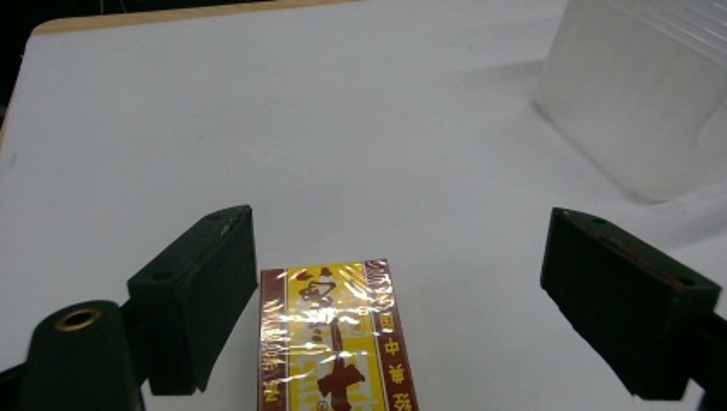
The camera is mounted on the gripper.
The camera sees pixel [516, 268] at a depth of 20.7 cm.
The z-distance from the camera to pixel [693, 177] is 22.0 cm.
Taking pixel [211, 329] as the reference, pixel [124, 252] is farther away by 12.3 cm.
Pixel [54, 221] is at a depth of 20.7 cm.
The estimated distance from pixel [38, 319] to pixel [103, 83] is 19.7 cm.
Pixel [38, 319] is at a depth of 17.4 cm.
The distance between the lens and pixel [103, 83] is 29.0 cm.
